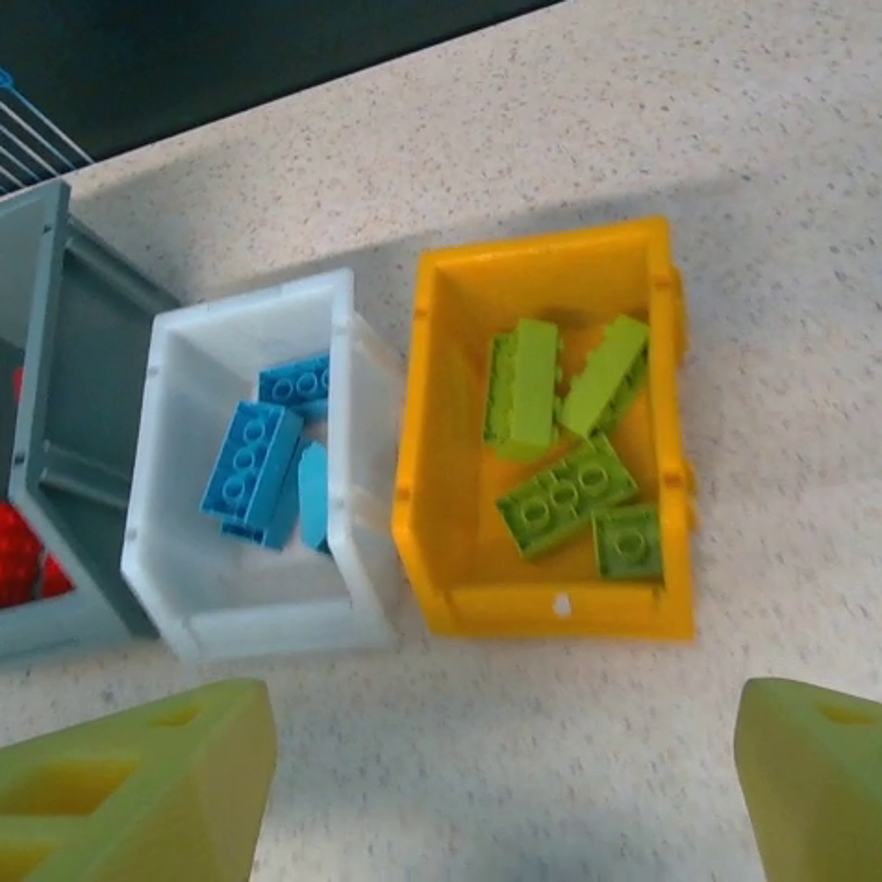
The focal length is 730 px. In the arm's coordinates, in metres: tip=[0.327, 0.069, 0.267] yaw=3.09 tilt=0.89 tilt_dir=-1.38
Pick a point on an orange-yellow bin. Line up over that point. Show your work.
Orange-yellow bin: at (545, 606)
Going straight down, the gripper lands at: (671, 737)
Offset right in the image: about -0.045 m
Offset up in the image: about 0.053 m
Image right, in the arm's axes = (cos(yaw), sin(yaw)) = (cos(3.09), sin(3.09)) = (-0.999, 0.052)
Image up, in the arm's axes = (-sin(yaw), cos(yaw)) = (-0.052, -0.999)
Move = offset right * image right + offset up * image up = -0.045 * (-0.999, 0.052) + 0.053 * (-0.052, -0.999) = (0.042, -0.055) m
Target = tip + move = (0.327, 0.069) + (0.042, -0.055) = (0.369, 0.014) m
Length of the move = sqrt(0.042^2 + (-0.055)^2) = 0.069 m
Lined up already (within 0.02 m)? 0.069 >= 0.02, so no
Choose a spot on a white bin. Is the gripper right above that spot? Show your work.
White bin: at (277, 632)
Going straight down, the gripper lands at: (671, 737)
Offset right in the image: about -0.180 m
Offset up in the image: about 0.049 m
Image right, in the arm's axes = (cos(yaw), sin(yaw)) = (cos(3.09), sin(3.09)) = (-0.999, 0.052)
Image up, in the arm's axes = (-sin(yaw), cos(yaw)) = (-0.052, -0.999)
Move = offset right * image right + offset up * image up = -0.180 * (-0.999, 0.052) + 0.049 * (-0.052, -0.999) = (0.177, -0.058) m
Target = tip + move = (0.327, 0.069) + (0.177, -0.058) = (0.504, 0.011) m
Length of the move = sqrt(0.177^2 + (-0.058)^2) = 0.186 m
Lined up (within 0.02 m)? 0.186 >= 0.02, so no
